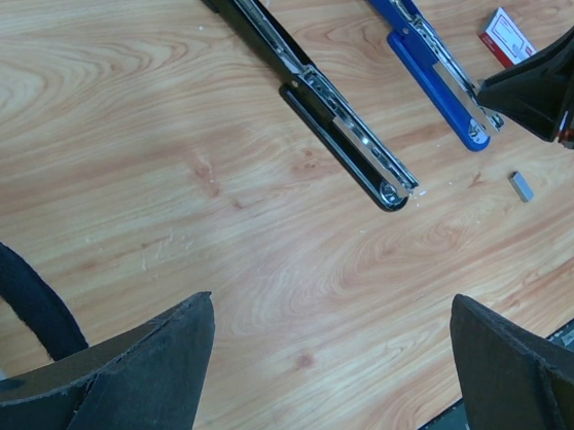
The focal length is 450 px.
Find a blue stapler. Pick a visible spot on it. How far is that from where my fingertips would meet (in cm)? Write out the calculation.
Where the fingertips would meet: at (331, 303), depth ~ 14.9 cm
Blue stapler: at (422, 51), depth ~ 42.0 cm
Forward = object depth - fingertip depth = 42.0 - 14.9 = 27.1 cm
Right of the fingertips ~ 8.4 cm
Down from the fingertips ~ -20.7 cm
Straight-line distance = sqrt(forward**2 + right**2 + down**2) = sqrt(27.1**2 + 8.4**2 + (-20.7)**2) = 35.1 cm
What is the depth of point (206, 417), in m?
0.34
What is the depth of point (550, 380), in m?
0.08
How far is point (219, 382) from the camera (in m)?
0.34
